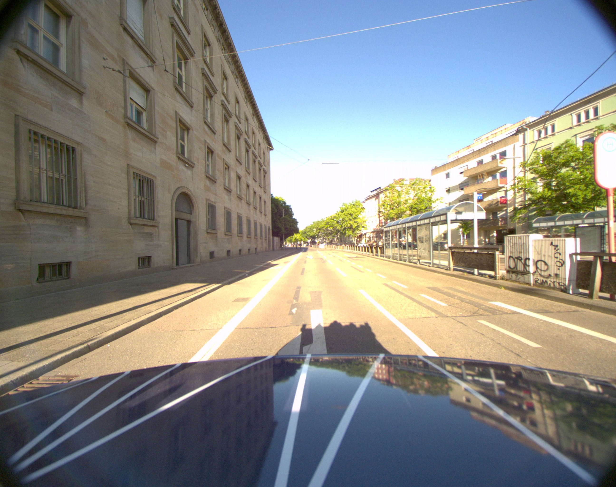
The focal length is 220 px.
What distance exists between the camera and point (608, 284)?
14.8ft

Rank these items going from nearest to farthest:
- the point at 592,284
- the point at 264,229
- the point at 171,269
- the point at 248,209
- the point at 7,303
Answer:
the point at 592,284
the point at 7,303
the point at 171,269
the point at 248,209
the point at 264,229

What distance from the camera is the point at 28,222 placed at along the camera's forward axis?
5.73 m

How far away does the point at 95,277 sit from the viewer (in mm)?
7507

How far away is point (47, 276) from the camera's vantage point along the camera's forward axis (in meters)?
6.22

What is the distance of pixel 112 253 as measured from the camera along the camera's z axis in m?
8.15

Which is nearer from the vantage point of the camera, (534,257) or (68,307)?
(68,307)

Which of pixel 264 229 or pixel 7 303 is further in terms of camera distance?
pixel 264 229

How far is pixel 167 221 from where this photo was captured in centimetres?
1132

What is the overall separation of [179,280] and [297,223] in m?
61.0

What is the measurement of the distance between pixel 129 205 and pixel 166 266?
3568 mm

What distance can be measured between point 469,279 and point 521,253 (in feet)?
6.47

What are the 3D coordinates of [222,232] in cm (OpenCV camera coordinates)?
(-734, -109, 1822)

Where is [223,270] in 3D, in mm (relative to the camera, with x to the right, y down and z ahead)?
(-5087, 1458, 12847)

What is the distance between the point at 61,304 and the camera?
224 inches

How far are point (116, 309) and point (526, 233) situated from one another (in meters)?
40.3

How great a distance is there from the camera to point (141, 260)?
961cm

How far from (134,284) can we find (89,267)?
1468 millimetres

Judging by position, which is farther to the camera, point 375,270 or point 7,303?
point 375,270

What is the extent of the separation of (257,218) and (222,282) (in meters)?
22.6

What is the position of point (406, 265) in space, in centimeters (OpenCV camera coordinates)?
(579, 116, 1291)

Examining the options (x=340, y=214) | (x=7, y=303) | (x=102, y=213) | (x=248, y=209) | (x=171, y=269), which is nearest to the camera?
(x=7, y=303)

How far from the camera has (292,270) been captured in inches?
517
